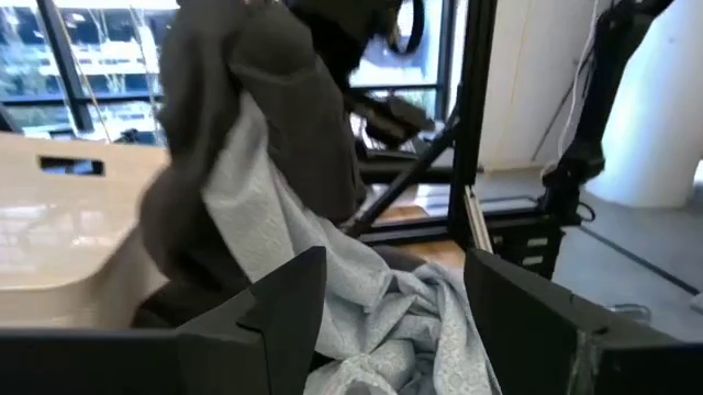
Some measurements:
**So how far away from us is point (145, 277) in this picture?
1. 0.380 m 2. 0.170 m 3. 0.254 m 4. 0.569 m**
1.

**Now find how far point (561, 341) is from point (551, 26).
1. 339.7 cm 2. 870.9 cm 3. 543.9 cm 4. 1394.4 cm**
1.

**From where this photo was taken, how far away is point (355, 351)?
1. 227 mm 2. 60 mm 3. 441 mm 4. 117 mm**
1.

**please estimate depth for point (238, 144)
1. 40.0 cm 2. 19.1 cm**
2.

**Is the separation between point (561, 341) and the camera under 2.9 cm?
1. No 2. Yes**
1.

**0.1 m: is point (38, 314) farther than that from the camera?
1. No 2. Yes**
2.

